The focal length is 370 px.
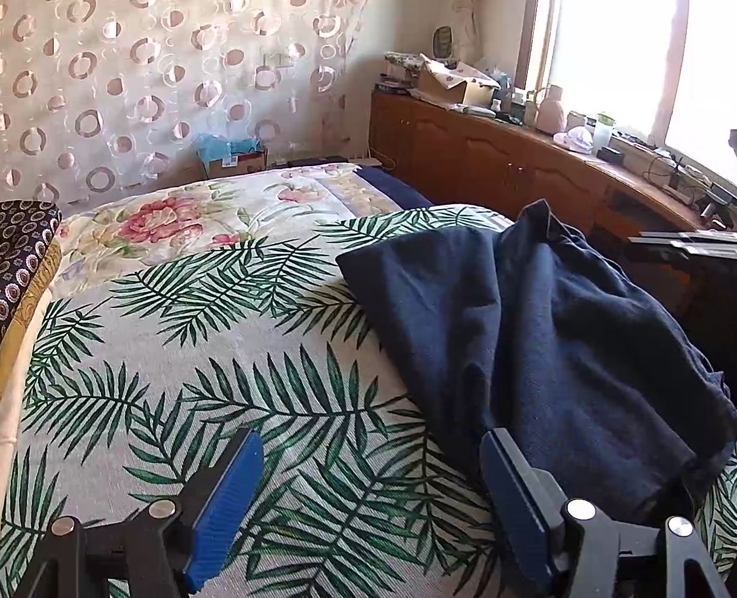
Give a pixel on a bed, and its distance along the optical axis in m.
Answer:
[319,394], 0.205 m

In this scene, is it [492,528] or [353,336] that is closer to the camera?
[492,528]

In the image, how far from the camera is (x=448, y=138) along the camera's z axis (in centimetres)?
156.4

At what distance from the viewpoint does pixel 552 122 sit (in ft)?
4.27

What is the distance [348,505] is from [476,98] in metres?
1.76

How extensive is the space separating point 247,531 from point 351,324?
0.15m

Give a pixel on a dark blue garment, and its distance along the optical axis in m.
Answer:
(537, 347), 0.208 m

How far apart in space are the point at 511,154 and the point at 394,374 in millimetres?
1363

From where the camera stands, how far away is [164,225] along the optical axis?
918 mm

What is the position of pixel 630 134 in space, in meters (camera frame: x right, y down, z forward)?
(1.135, -0.769, 1.230)

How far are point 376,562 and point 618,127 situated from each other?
1824 mm

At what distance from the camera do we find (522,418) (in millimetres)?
173

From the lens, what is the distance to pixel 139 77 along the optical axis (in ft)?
4.14

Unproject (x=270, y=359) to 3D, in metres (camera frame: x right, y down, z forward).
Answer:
(-0.060, 0.036, 0.222)

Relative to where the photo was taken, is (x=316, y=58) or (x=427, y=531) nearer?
(x=427, y=531)

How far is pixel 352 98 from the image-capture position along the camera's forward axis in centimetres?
186.5

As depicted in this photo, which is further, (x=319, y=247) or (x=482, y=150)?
(x=482, y=150)

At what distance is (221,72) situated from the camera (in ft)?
4.83

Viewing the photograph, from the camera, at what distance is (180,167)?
1.62 m
